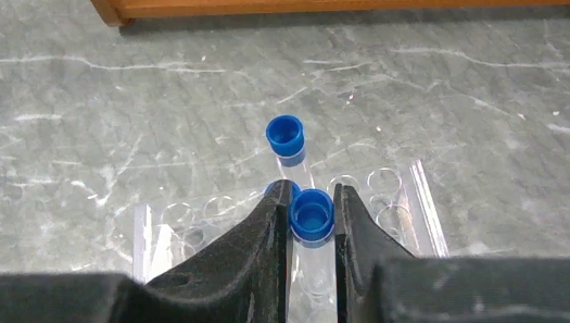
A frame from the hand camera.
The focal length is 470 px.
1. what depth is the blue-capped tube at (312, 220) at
0.138m
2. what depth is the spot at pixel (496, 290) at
0.032m
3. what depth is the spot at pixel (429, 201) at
0.241m
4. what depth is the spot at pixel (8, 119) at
0.293m
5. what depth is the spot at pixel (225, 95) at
0.286m
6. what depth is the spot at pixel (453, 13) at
0.299m
